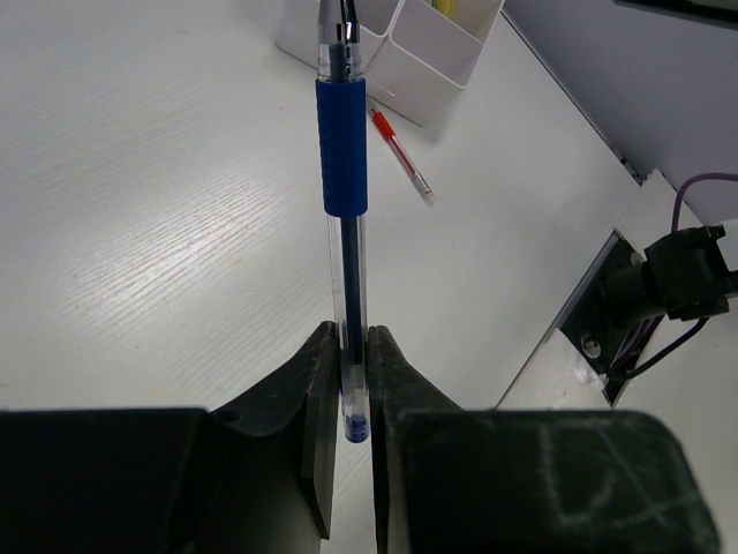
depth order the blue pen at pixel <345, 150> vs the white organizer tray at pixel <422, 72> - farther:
the white organizer tray
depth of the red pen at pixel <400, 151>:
47 centimeters
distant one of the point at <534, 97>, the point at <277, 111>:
the point at <534, 97>
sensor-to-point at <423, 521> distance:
3 centimeters
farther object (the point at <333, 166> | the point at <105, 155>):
the point at <105, 155>
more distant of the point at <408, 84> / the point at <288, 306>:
the point at <408, 84>
